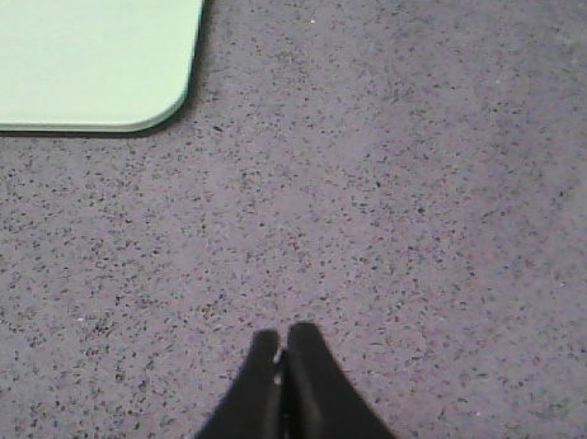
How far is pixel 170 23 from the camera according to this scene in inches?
16.22

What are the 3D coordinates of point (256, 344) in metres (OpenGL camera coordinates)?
(-0.006, -0.021, -0.104)

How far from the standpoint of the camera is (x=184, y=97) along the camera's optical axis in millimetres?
364

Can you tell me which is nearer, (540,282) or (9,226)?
(540,282)

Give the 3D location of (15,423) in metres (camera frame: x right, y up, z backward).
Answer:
(-0.116, -0.085, -0.264)

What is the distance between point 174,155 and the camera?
35.0 centimetres

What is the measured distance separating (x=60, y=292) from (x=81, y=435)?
0.071 meters

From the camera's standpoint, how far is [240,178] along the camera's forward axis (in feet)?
1.113

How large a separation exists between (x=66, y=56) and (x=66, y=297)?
175 millimetres

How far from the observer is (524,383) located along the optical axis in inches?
10.66

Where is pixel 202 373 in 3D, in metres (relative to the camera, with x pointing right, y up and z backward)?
(-0.040, -0.067, -0.275)

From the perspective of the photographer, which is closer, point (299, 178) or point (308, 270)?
point (308, 270)

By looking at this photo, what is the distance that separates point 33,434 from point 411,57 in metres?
0.294

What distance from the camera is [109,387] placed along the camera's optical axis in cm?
27.3

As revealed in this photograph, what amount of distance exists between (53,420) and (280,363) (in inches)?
8.01

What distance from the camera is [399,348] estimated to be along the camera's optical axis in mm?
281

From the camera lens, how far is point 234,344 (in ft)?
0.928

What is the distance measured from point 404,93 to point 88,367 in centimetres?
23.2

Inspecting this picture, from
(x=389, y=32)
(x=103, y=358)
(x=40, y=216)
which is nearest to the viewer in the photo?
(x=103, y=358)

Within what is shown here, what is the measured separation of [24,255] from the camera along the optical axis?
0.313 metres

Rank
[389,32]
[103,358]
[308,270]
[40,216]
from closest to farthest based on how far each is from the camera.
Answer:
[103,358]
[308,270]
[40,216]
[389,32]

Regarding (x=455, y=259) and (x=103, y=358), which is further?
(x=455, y=259)

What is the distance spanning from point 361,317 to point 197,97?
6.80 inches
